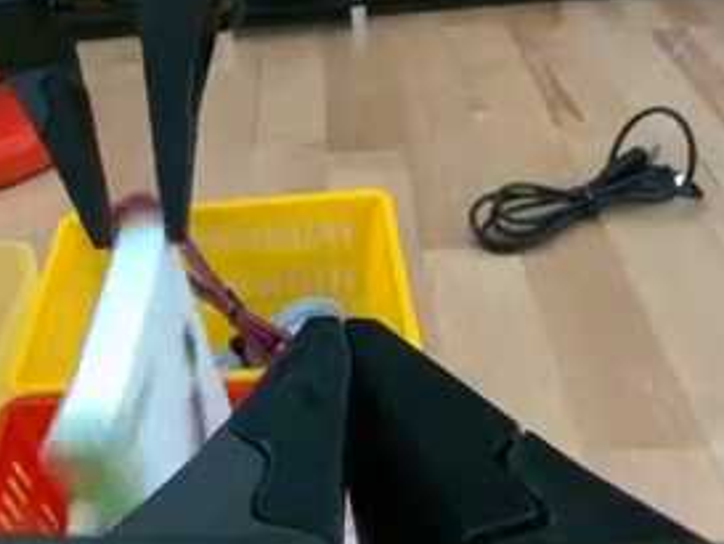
What's the distance from my viewpoint to the spot at pixel 399,394 (inches)?
=> 3.3in
Need the camera-distance difference: the spot at pixel 279,99 minus the spot at pixel 271,187. (Unit: inches)
=> 3.3in
How far into the scene is the spot at pixel 49,99, counting from the camera (inches)?
=> 9.2in
